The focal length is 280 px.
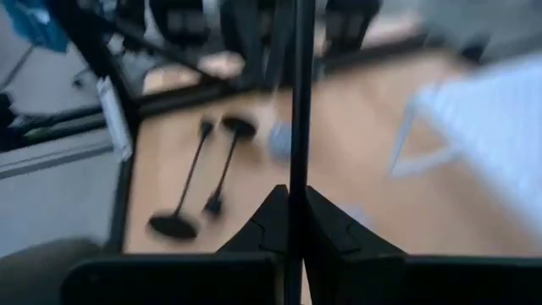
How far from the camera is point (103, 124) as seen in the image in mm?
574

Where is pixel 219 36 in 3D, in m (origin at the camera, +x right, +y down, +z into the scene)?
(-0.043, -0.099, 0.238)

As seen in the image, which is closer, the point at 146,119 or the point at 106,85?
the point at 106,85

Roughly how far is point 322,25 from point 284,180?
25.6 centimetres

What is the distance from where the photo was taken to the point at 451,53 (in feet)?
2.026

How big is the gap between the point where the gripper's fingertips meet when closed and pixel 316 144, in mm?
385

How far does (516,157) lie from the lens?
0.246 meters

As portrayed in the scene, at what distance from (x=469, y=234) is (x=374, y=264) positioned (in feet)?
1.327

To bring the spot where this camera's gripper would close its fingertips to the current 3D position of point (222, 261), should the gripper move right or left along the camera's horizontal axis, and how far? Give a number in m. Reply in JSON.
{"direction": "left", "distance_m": 0.016}

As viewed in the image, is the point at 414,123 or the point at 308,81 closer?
the point at 308,81

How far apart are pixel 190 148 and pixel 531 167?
0.465 meters

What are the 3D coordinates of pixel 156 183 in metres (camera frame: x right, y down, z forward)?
(-0.194, 0.056, 0.469)

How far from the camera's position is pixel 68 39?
0.439 m

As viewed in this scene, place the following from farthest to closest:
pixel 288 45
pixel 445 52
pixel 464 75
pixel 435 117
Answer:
pixel 445 52
pixel 464 75
pixel 435 117
pixel 288 45

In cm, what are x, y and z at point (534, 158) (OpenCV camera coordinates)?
(23.6, 0.8, 24.3)

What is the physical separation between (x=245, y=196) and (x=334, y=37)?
10.59 inches

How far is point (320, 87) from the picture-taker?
1.944 ft

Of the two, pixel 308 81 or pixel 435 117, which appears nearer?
pixel 308 81

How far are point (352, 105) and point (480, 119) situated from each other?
27.4cm

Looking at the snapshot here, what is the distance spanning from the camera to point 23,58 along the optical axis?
2.669 m

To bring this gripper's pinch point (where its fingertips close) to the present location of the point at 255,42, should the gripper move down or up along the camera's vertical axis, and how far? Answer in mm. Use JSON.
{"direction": "up", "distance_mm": 100}

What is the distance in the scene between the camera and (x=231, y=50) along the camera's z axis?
0.226m

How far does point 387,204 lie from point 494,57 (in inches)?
17.99

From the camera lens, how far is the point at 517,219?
0.363 meters

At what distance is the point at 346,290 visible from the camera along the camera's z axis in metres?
0.056

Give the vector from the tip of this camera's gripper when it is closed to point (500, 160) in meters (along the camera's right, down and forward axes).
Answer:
(0.198, -0.009, 0.137)

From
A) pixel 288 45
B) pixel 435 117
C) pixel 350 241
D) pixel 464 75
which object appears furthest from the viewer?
pixel 464 75
